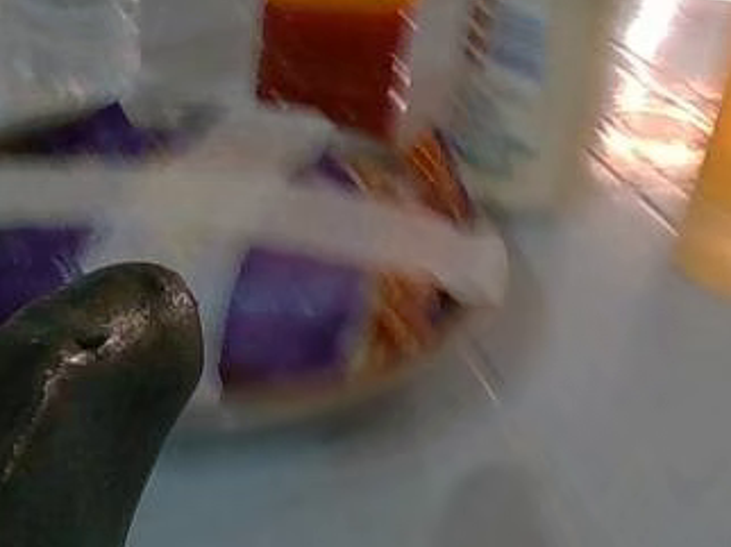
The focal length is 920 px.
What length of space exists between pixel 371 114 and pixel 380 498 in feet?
0.569

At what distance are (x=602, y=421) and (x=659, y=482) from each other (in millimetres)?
25

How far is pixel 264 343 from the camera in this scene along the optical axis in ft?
0.635

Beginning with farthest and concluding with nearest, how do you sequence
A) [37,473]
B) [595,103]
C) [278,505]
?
[595,103], [278,505], [37,473]

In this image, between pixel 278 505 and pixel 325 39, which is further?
pixel 325 39

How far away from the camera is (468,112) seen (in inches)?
12.51

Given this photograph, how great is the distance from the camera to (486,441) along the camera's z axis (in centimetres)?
22.2

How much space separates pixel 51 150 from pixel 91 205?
0.042 meters

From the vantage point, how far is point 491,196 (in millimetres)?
322

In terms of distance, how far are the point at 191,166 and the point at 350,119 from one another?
0.113 metres

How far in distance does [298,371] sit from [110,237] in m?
0.053

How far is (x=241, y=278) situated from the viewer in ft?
0.655

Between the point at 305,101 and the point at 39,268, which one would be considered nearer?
the point at 39,268

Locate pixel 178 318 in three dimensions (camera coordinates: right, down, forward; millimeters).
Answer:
(-19, 5, 97)

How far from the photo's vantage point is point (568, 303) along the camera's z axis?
11.44 inches

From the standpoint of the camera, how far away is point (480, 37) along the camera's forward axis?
30.9 cm

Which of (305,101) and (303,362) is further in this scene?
(305,101)

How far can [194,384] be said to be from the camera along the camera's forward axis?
10.5 cm

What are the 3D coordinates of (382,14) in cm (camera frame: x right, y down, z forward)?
(0.6, -9.0, 31.7)

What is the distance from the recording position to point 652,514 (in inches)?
8.13

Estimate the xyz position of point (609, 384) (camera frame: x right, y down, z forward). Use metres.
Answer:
(0.068, 0.031, 0.253)

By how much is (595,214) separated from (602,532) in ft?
0.566

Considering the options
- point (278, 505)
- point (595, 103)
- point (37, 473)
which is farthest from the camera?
point (595, 103)
